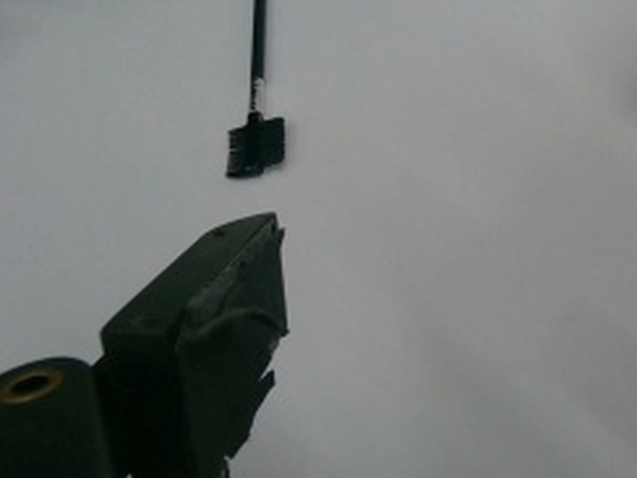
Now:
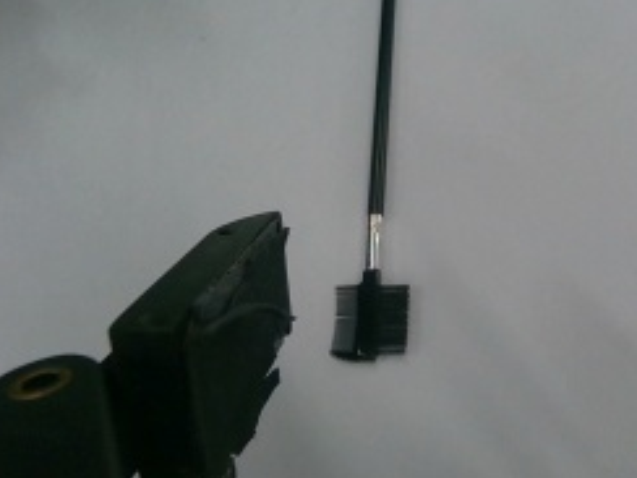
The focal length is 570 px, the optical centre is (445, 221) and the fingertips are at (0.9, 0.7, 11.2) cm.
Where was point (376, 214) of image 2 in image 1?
[258, 79]
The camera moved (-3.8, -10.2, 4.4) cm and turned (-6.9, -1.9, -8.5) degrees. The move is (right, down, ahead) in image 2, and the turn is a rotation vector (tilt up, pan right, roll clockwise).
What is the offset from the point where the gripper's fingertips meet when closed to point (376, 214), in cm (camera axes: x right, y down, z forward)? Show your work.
In image 1: (258, 79)
Lens distortion: small
Without the rotation = (258, 79) rotated by (6.9, 1.9, 8.5) degrees = (300, -20)
Disparity in y = -20 - 214 = -234 px
Pixels from centre = -20 - 221 = -241 px
Depth = (focal length × move down - pixels from centre × move ahead) / disparity = (570 × (-10.2) - (-241) × 4.4) / (-234) = (-5814 - (-1060.4)) / (-234) = -4753.6 / (-234) = 20.3 cm
Right of the camera = (x - centre x) × depth / focal length = (376 - 445) × 20.3 / 570 = -2.5 cm
Down from the camera = (y - centre y) × depth / focal length = (214 - 221) × 20.3 / 570 = -0.2 cm
Offset = (right, down, depth) - fingertips = (-2.5, -0.2, 20.3) - (0.9, 0.7, 11.2) = (-3.4, -0.9, 9.1) cm
Between the fingers? no
